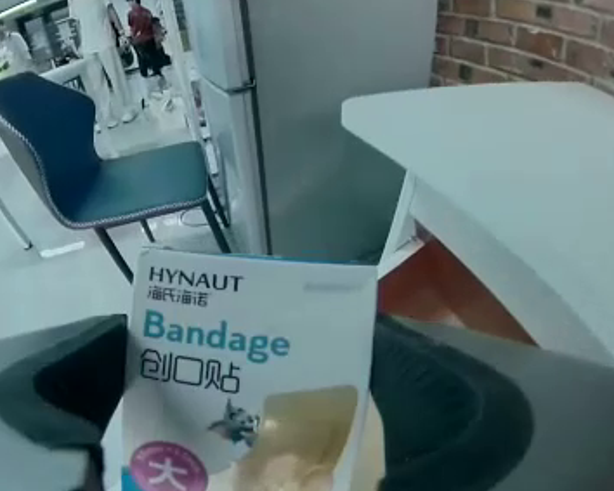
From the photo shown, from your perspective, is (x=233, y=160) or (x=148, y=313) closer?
(x=148, y=313)

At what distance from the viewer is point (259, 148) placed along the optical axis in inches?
19.81

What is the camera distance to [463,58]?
533 millimetres

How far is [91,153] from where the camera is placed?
0.639 metres

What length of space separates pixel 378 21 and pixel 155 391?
641mm

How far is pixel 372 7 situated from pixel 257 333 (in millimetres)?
601

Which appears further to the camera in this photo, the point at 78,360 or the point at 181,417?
the point at 181,417

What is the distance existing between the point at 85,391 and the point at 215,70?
536 mm

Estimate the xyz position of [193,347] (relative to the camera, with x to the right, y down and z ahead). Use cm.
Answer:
(-3.4, 3.3, 7.7)

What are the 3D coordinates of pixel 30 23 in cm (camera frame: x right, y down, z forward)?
(-502.5, -401.9, 201.1)

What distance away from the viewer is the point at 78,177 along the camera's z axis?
22.61 inches

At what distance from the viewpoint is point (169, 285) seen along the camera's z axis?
0.255 ft

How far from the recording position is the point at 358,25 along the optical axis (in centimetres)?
41.1

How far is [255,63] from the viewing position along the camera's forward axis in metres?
0.380

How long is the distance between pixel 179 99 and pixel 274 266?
89.36 inches

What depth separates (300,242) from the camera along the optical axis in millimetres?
768

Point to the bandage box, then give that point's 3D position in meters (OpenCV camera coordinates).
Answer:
(250, 396), at (-0.016, 0.048, 0.078)

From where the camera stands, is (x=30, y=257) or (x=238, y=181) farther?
(x=30, y=257)
